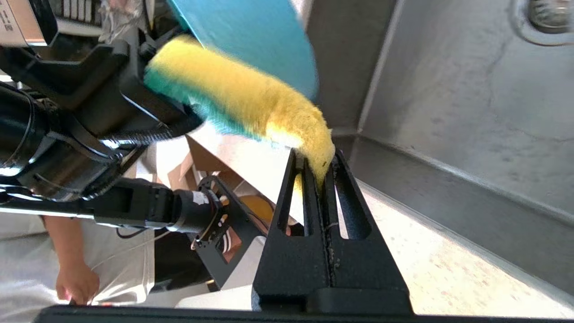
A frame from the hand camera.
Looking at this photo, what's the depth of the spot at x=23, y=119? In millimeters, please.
About 195 millimeters
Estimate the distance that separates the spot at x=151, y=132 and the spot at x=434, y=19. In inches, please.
About 18.9 inches
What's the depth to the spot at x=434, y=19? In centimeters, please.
About 47.5 centimeters
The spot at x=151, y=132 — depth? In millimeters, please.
About 209 millimeters
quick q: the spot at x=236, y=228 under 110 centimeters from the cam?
Yes
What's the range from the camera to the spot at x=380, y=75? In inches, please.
About 22.0 inches
